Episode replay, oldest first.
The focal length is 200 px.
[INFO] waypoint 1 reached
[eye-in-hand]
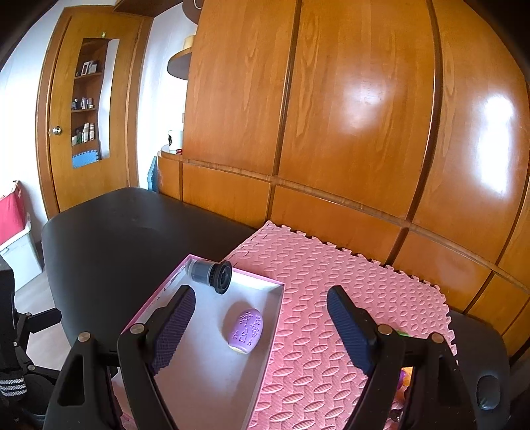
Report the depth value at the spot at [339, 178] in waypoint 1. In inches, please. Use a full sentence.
The estimated depth of the spot at [339, 178] in waypoint 1 from the camera is 18.1 inches.
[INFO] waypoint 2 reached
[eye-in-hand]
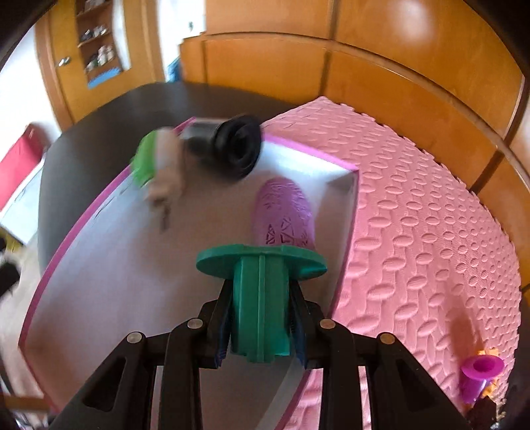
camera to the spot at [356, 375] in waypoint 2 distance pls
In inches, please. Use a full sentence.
In camera coordinates, the spot at [356, 375] in waypoint 2 has a depth of 1.8 inches.
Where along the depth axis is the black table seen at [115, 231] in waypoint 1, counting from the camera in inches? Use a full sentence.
The distance between the lens and the black table seen at [115, 231] in waypoint 1 is 19.6 inches.
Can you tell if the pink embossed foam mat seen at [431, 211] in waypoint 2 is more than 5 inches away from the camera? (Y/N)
Y
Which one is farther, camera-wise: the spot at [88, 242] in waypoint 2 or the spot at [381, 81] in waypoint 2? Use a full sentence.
In terms of distance to the camera, between the spot at [88, 242] in waypoint 2 and the spot at [381, 81] in waypoint 2 the larger belongs to the spot at [381, 81] in waypoint 2.
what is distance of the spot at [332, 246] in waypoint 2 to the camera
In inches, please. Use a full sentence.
The depth of the spot at [332, 246] in waypoint 2 is 5.8 inches.
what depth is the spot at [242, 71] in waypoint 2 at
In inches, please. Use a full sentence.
The estimated depth of the spot at [242, 71] in waypoint 2 from the camera is 15.9 inches.
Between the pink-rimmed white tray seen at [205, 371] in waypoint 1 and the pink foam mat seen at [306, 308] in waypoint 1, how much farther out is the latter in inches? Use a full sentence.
The distance from the camera to the pink foam mat seen at [306, 308] in waypoint 1 exceeds that to the pink-rimmed white tray seen at [205, 371] in waypoint 1 by 4.9 inches.
